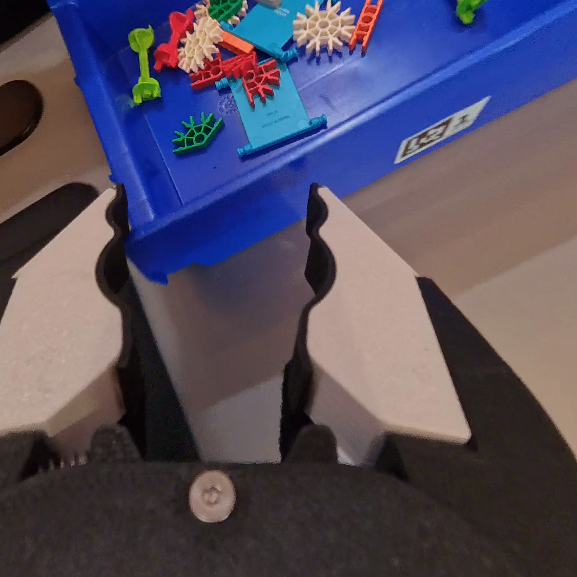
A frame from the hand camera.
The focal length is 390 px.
depth from camera for point column 526, row 337
I need it in centimetres. Leave out the unit.
20.7

depth from camera for point column 307, row 394
I need it in centimetres. Leave out the unit.
8.0

depth from camera for point column 201, row 407
I need it in centimetres. Leave out the unit.
21.8

depth from camera for point column 309, row 127
I need it in centimetres. Leave out the unit.
22.1

